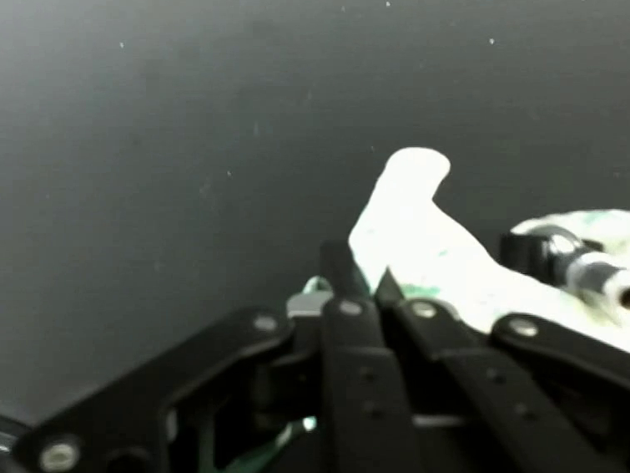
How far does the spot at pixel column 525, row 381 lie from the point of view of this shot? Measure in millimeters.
102mm

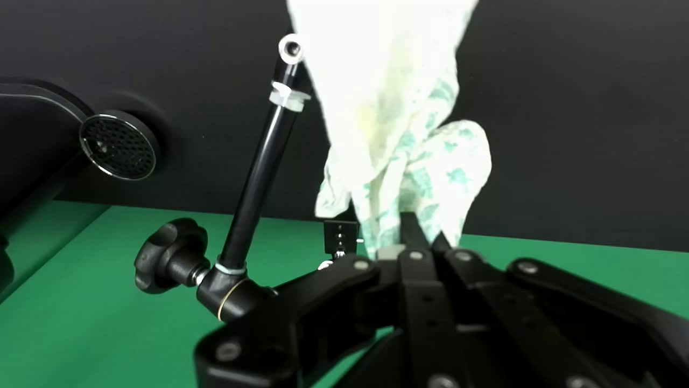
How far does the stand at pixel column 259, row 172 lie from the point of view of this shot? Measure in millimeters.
302mm

